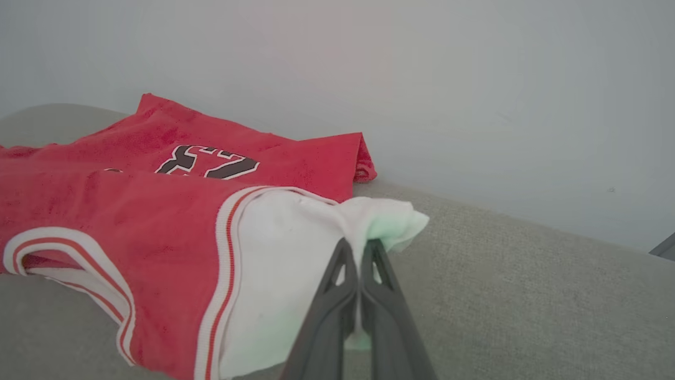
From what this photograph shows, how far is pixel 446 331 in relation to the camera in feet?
0.74

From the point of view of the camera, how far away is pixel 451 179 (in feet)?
1.47

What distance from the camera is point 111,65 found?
0.50 meters

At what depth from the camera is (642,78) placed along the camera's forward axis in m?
0.28

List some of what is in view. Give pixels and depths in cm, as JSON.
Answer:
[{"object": "pale wall", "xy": [452, 60], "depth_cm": 32.6}, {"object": "garment", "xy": [109, 235], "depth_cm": 19.5}]

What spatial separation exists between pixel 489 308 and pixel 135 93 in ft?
1.98

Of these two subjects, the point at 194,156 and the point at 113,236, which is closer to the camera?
the point at 113,236

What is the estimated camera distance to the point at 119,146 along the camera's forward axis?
35.1cm

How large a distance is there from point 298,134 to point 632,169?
439 millimetres

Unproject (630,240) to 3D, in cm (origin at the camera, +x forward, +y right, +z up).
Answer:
(41.8, 42.5, -7.3)

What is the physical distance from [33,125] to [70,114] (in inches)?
1.90

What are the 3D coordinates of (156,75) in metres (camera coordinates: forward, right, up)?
(0.482, -0.278, 0.177)

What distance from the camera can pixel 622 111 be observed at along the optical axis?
0.998 ft

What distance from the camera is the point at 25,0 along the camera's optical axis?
0.46 m

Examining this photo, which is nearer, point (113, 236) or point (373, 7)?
point (113, 236)

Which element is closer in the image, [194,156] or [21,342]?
[21,342]

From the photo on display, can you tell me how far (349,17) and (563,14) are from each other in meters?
0.20

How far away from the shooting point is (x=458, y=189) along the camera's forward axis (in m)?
0.46
